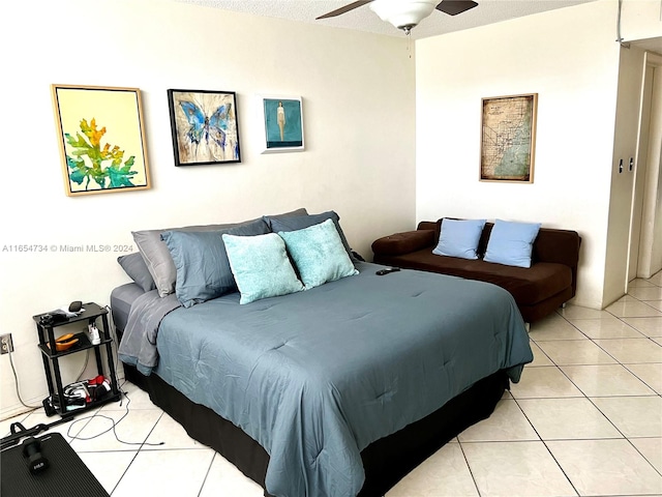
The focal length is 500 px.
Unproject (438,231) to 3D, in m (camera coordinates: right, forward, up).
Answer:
(1.05, 4.89, 0.17)

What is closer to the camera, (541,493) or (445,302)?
(541,493)

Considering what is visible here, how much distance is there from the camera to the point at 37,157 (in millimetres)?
2844

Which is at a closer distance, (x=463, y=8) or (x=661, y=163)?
(x=463, y=8)

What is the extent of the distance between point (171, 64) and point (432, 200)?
2.95 metres

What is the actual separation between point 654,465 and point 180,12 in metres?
3.75

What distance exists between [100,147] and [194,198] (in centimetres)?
73

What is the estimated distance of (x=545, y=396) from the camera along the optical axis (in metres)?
2.94

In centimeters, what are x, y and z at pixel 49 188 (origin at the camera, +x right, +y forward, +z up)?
(-165, 290, 35)

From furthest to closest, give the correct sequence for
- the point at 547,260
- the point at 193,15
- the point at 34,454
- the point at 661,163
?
1. the point at 661,163
2. the point at 547,260
3. the point at 193,15
4. the point at 34,454

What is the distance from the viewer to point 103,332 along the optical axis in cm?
298

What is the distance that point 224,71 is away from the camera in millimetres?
3627

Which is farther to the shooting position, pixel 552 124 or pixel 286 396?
pixel 552 124

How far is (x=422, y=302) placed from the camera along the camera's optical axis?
8.68ft

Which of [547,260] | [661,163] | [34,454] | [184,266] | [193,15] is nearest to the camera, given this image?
[34,454]

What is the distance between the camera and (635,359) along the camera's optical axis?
11.0 ft

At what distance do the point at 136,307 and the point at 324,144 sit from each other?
2195 millimetres

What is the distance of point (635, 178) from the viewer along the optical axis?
4465 millimetres

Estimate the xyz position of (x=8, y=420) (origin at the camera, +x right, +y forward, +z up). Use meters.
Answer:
(-1.86, 2.87, -0.99)

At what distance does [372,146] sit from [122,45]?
2388 millimetres

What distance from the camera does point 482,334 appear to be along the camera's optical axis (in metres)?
2.55

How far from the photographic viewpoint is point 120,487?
228cm

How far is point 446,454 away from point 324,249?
1.41 metres
